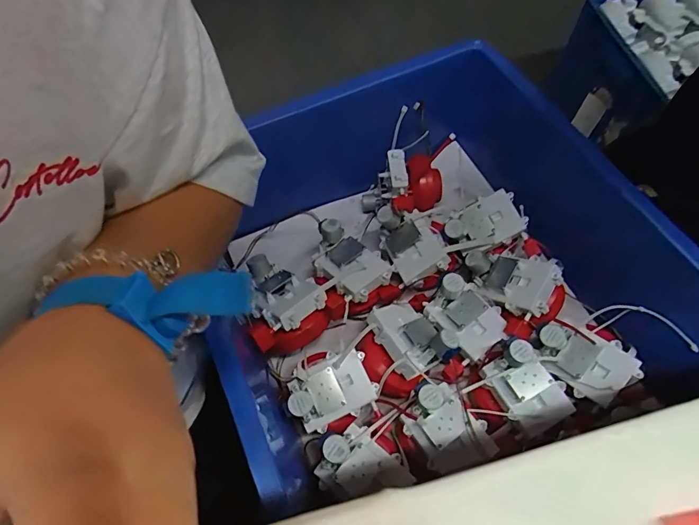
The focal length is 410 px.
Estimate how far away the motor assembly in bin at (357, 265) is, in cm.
49.5
